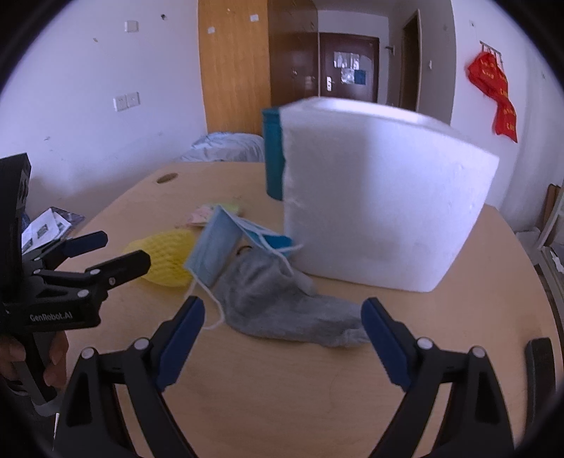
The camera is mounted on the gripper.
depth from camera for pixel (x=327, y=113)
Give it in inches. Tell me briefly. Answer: Maybe 4.7 inches.
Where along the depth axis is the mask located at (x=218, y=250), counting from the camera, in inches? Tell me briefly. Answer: Around 8.7 inches.
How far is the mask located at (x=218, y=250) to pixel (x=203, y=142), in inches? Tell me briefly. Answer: About 61.1 inches.
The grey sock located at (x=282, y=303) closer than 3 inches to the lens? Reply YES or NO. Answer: NO
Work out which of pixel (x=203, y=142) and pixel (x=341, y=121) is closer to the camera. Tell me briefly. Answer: The nearer one is pixel (x=341, y=121).
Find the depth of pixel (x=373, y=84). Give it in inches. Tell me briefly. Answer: Approximately 105.1 inches.
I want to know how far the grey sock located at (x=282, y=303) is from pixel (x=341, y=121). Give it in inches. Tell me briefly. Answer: Best guess: 6.0 inches.
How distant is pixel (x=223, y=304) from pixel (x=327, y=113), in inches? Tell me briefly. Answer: 6.9 inches or so.
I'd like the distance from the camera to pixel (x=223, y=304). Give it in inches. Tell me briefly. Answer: 7.3 inches from the camera.
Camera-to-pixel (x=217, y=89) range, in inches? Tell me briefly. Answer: 51.6 inches from the camera.
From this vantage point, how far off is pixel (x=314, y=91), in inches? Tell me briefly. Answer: Roughly 110.8 inches from the viewpoint.
